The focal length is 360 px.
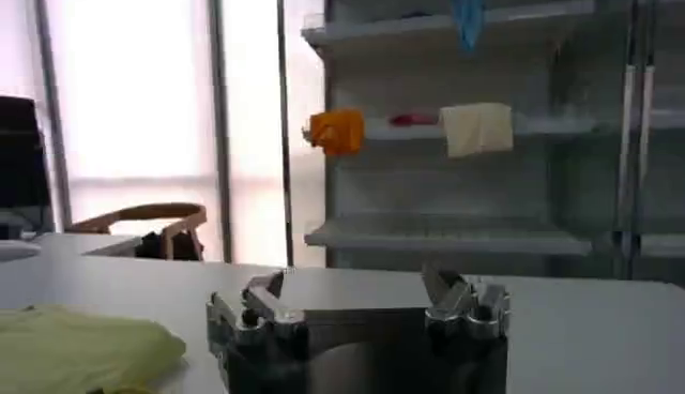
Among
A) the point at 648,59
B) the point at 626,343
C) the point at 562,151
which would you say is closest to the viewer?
the point at 626,343

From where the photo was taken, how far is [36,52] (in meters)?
2.157

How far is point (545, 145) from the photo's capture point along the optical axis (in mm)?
1350

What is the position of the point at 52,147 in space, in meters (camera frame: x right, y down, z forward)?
(-1.885, -0.364, 2.250)

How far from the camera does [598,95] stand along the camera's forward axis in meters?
1.007

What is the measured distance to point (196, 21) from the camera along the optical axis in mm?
1920

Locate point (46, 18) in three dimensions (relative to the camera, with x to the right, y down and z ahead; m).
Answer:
(-1.835, -1.131, 2.150)

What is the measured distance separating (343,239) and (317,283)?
23.95 inches

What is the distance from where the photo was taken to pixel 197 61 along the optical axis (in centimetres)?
194.9

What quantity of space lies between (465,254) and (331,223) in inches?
21.65

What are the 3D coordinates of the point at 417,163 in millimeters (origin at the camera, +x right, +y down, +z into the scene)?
(296, -169, 1478)

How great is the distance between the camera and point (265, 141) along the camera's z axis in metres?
1.882

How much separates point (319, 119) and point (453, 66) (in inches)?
25.00

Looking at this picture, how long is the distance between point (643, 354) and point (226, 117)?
1945 mm

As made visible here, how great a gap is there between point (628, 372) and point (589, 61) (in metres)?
1.051

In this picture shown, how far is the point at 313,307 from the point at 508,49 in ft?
4.092

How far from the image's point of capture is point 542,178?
1.374 metres

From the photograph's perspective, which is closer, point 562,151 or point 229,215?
point 562,151

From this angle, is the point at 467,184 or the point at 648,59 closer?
the point at 648,59

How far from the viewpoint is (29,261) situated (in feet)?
2.577

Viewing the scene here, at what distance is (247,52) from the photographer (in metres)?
1.851

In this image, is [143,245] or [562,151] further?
[143,245]

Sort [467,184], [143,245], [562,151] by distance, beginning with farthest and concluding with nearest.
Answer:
1. [143,245]
2. [467,184]
3. [562,151]
